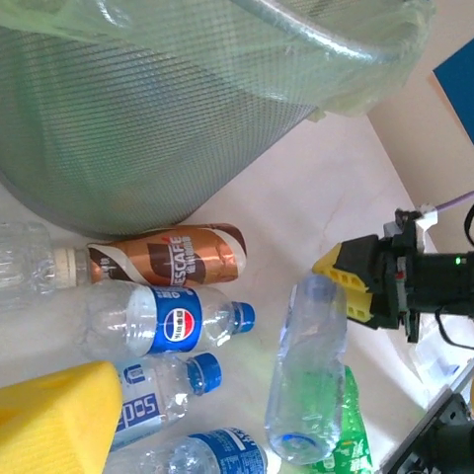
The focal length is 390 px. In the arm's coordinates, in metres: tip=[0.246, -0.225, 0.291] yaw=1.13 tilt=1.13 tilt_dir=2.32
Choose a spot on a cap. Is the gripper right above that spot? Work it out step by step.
Cap: at (203, 370)
Where the gripper would land: (65, 442)
Gap right in the image ≈ 0.083 m
Gap up in the image ≈ 0.054 m
Image right, in the arm's axes = (cos(yaw), sin(yaw)) = (cos(1.13), sin(1.13)) = (0.427, 0.904)
Image up, in the arm's axes = (-sin(yaw), cos(yaw)) = (-0.904, 0.427)
Move = gap right × image right + gap up × image up = 0.083 × (0.427, 0.904) + 0.054 × (-0.904, 0.427) = (-0.013, 0.098) m
Target = tip + move = (0.246, -0.225) + (-0.013, 0.098) = (0.233, -0.127) m
Distance to move = √((-0.013)² + 0.098²) = 0.099 m
Lined up (within 0.02 m)? 0.099 ≥ 0.02, so no
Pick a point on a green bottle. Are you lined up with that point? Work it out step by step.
Green bottle: at (351, 458)
Where the gripper would land: (65, 442)
Gap right in the image ≈ 0.231 m
Gap up in the image ≈ -0.010 m
Image right, in the arm's axes = (cos(yaw), sin(yaw)) = (cos(1.13), sin(1.13)) = (0.427, 0.904)
Image up, in the arm's axes = (-sin(yaw), cos(yaw)) = (-0.904, 0.427)
Move = gap right × image right + gap up × image up = 0.231 × (0.427, 0.904) + (-0.010) × (-0.904, 0.427) = (0.108, 0.205) m
Target = tip + move = (0.246, -0.225) + (0.108, 0.205) = (0.354, -0.020) m
Distance to move = √(0.108² + 0.205²) = 0.232 m
Lined up (within 0.02 m)? 0.232 ≥ 0.02, so no
